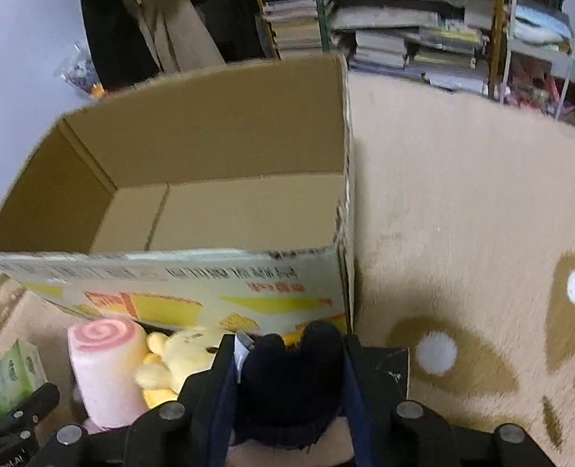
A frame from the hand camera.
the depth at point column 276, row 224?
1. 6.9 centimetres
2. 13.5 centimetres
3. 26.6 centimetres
3
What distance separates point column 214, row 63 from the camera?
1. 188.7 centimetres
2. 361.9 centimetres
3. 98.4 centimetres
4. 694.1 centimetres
3
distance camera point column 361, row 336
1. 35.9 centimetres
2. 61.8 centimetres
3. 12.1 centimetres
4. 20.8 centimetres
4
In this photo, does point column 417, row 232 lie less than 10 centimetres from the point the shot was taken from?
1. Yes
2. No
2
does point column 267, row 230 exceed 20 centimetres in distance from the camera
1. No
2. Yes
2
